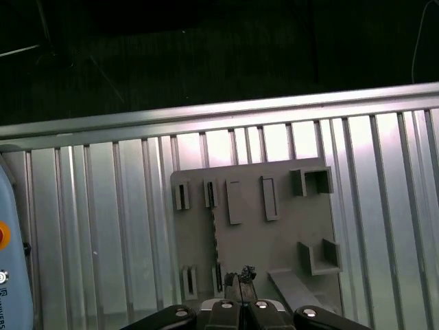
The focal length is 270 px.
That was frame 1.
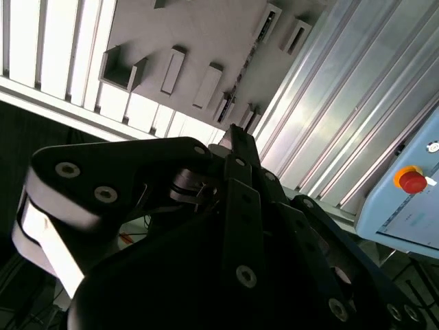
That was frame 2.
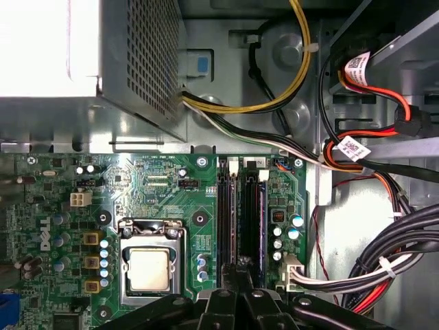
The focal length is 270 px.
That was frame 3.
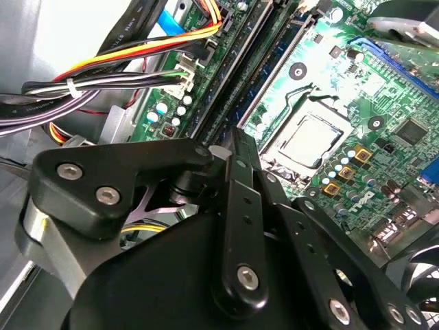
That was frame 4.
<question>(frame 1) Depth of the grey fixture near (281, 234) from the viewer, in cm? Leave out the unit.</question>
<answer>35.8</answer>
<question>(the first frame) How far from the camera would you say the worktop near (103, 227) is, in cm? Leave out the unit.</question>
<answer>36.1</answer>
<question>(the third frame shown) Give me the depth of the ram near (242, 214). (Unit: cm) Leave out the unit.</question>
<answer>19.8</answer>
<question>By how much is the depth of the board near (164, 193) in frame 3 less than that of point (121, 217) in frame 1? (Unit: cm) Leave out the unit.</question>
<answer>15.5</answer>
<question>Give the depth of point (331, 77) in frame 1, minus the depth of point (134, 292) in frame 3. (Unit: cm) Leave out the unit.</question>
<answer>99.6</answer>
